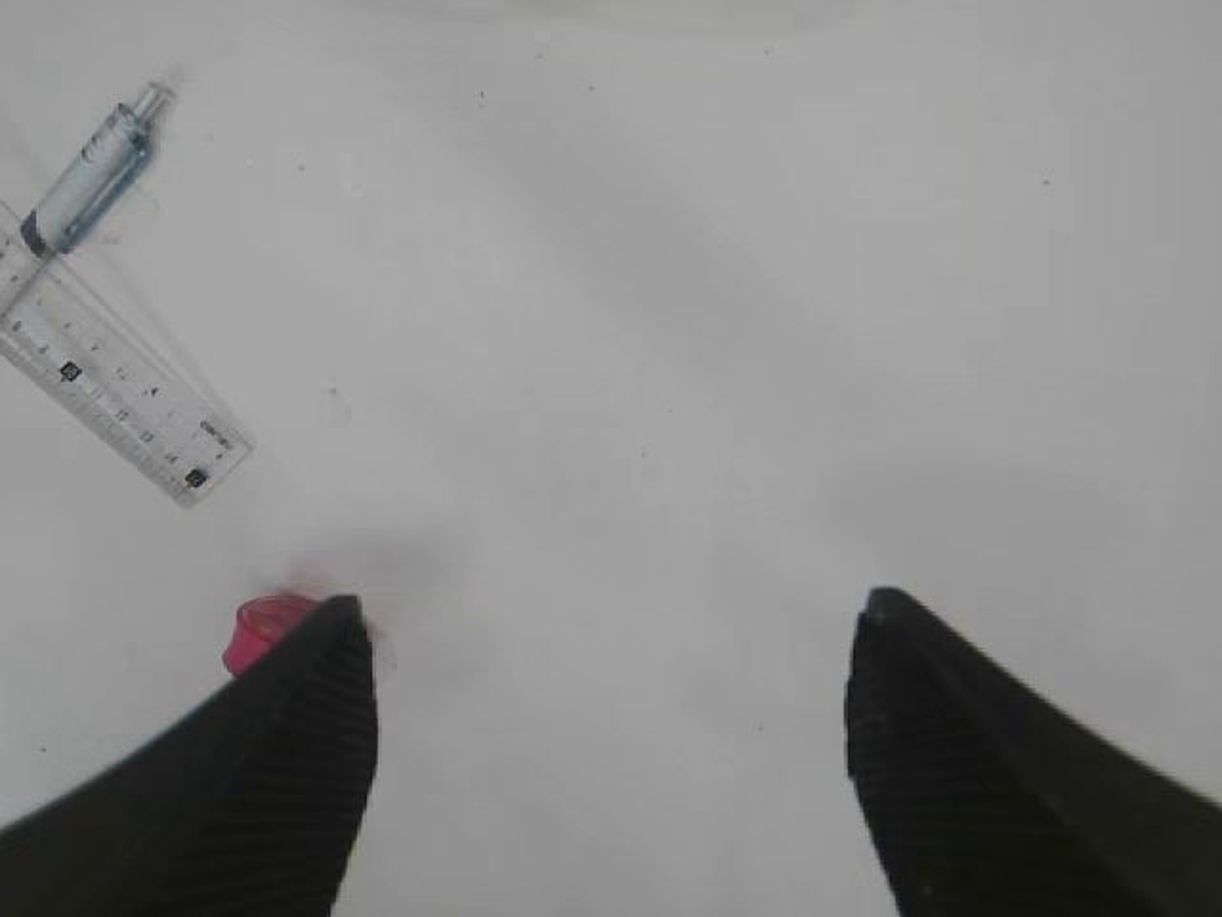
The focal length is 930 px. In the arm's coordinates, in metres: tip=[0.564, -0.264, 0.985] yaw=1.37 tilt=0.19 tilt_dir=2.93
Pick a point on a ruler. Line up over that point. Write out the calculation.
Ruler: at (86, 362)
Spot straight below the gripper: (593, 363)
Gap right in the image ≈ -0.161 m
Gap up in the image ≈ 0.001 m
Image right, in the arm's axes = (cos(yaw), sin(yaw)) = (cos(1.37), sin(1.37)) = (0.199, 0.980)
Image up, in the arm's axes = (-sin(yaw), cos(yaw)) = (-0.980, 0.199)
Move = gap right × image right + gap up × image up = -0.161 × (0.199, 0.980) + 0.001 × (-0.980, 0.199) = (-0.033, -0.158) m
New position = tip + move = (0.564, -0.264) + (-0.033, -0.158) = (0.531, -0.422) m
Distance to move = √((-0.033)² + (-0.158)²) = 0.161 m
Lined up before the move (within 0.02 m)? 0.161 ≥ 0.02, so no
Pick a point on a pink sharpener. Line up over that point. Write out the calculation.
Pink sharpener: at (264, 619)
Spot straight below the gripper: (593, 363)
Gap right in the image ≈ -0.103 m
Gap up in the image ≈ -0.076 m
Image right, in the arm's axes = (cos(yaw), sin(yaw)) = (cos(1.37), sin(1.37)) = (0.199, 0.980)
Image up, in the arm's axes = (-sin(yaw), cos(yaw)) = (-0.980, 0.199)
Move = gap right × image right + gap up × image up = -0.103 × (0.199, 0.980) + (-0.076) × (-0.980, 0.199) = (0.054, -0.116) m
New position = tip + move = (0.564, -0.264) + (0.054, -0.116) = (0.618, -0.380) m
Distance to move = √(0.054² + (-0.116)²) = 0.128 m
Lined up before the move (within 0.02 m)? 0.128 ≥ 0.02, so no
